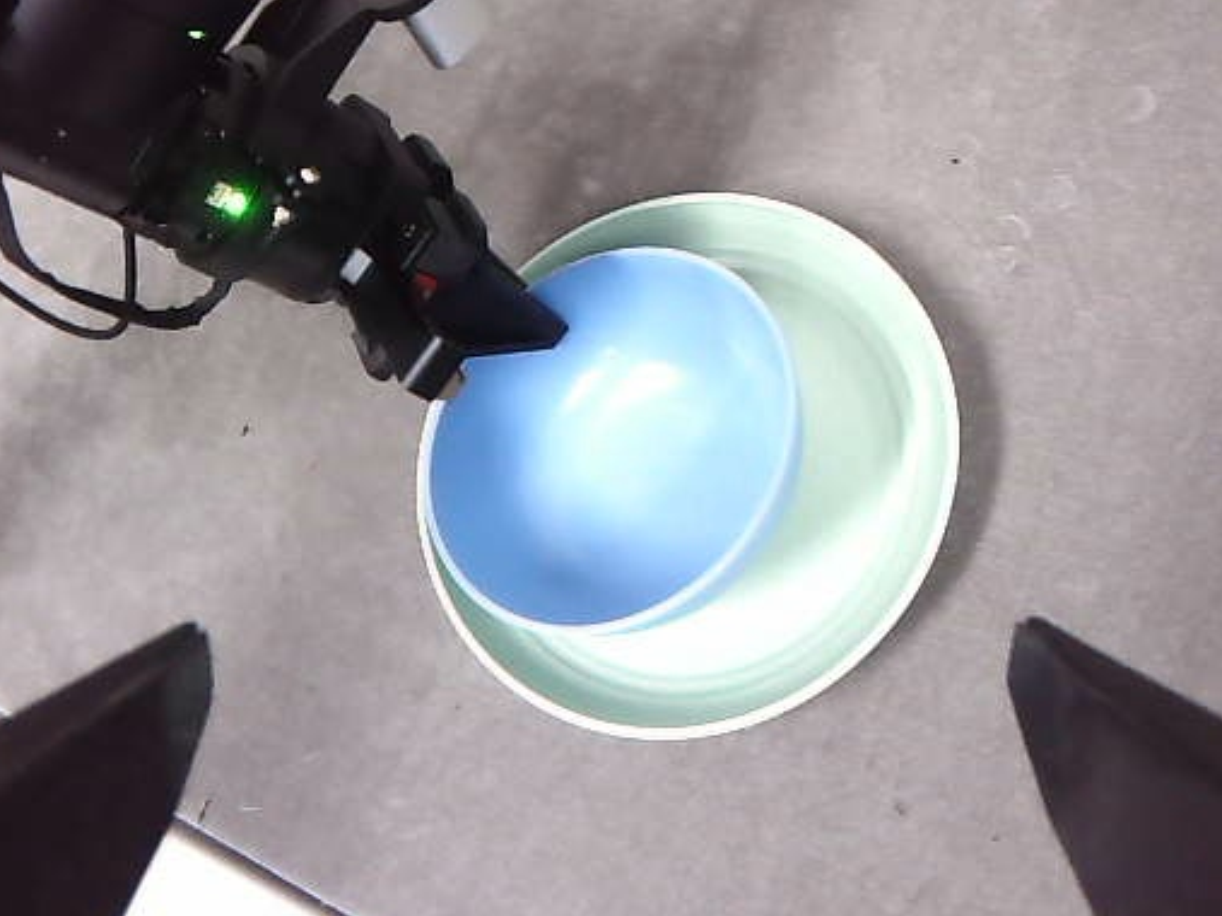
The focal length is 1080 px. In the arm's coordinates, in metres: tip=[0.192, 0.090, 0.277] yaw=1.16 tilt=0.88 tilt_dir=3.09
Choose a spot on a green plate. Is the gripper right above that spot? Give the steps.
Green plate: at (839, 572)
Spot straight below the gripper: (936, 817)
Gap right in the image: about -0.022 m
Gap up in the image: about 0.078 m
Image right, in the arm's axes = (cos(yaw), sin(yaw)) = (cos(1.16), sin(1.16)) = (0.399, 0.917)
Image up, in the arm's axes = (-sin(yaw), cos(yaw)) = (-0.917, 0.399)
Move = gap right * image right + gap up * image up = -0.022 * (0.399, 0.917) + 0.078 * (-0.917, 0.399) = (-0.080, 0.011) m
Target = tip + move = (0.192, 0.090) + (-0.080, 0.011) = (0.112, 0.101) m
Distance to move = sqrt((-0.080)^2 + 0.011^2) = 0.081 m
Lined up (within 0.02 m)? 0.081 >= 0.02, so no
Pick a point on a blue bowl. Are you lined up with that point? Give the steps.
Blue bowl: at (615, 468)
Spot straight below the gripper: (936, 817)
Gap right in the image: about -0.097 m
Gap up in the image: about 0.120 m
Image right, in the arm's axes = (cos(yaw), sin(yaw)) = (cos(1.16), sin(1.16)) = (0.399, 0.917)
Image up, in the arm's axes = (-sin(yaw), cos(yaw)) = (-0.917, 0.399)
Move = gap right * image right + gap up * image up = -0.097 * (0.399, 0.917) + 0.120 * (-0.917, 0.399) = (-0.149, -0.041) m
Target = tip + move = (0.192, 0.090) + (-0.149, -0.041) = (0.043, 0.049) m
Distance to move = sqrt((-0.149)^2 + (-0.041)^2) = 0.155 m
Lined up (within 0.02 m)? 0.155 >= 0.02, so no
